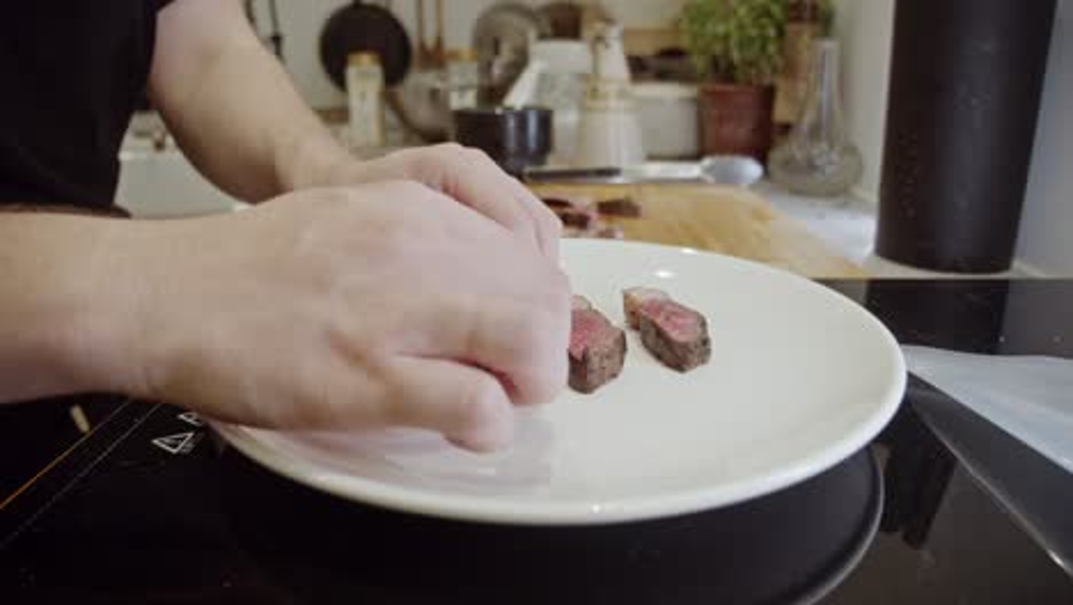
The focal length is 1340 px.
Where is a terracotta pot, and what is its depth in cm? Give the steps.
Location: (737, 120)
Opposite edges: (700, 90), (771, 145)
Apparent size = sqrt((771 - 700)^2 + (145 - 90)^2) = 90 px
Physical size ≈ 13.3 cm
Depth = focal length * physical size / apparent size = 1340 * 13.3 / 90 = 198.0 cm
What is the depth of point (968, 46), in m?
1.394
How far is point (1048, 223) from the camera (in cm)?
147.9
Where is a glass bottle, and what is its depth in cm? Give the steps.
Location: (819, 136)
Opposite edges: (812, 193), (831, 40)
Apparent size = sqrt((831 - 812)^2 + (193 - 40)^2) = 154 px
Physical size ≈ 21.0 cm
Depth = focal length * physical size / apparent size = 1340 * 21.0 / 154 = 182.7 cm
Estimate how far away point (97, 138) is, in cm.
119.4
